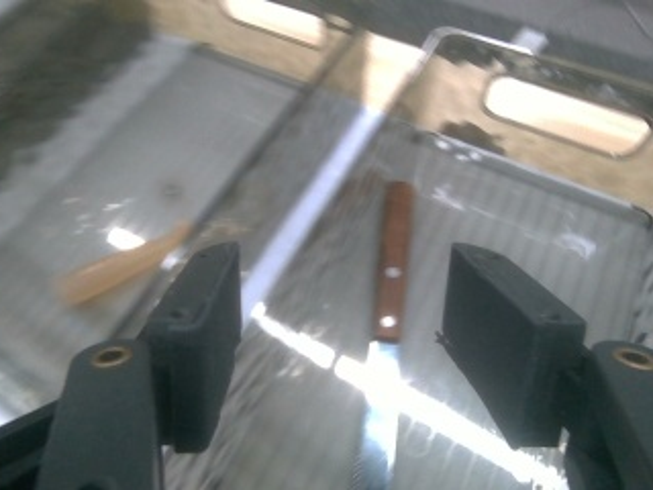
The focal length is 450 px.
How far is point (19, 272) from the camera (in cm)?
26.3
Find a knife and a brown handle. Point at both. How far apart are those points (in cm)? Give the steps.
Knife: pixel (374, 464), depth ≈ 20.4 cm
Brown handle: pixel (400, 190), depth ≈ 25.4 cm
Gap in the image plane ≈ 13.4 cm
Depth gap = 25.4 - 20.4 = 5.0 cm
Straight-line distance = √(gap in the image plane² + depth gap²) = √(13.4² + 5.0²) = 14.3 cm
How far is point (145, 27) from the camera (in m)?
0.34
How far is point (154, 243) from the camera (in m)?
0.26
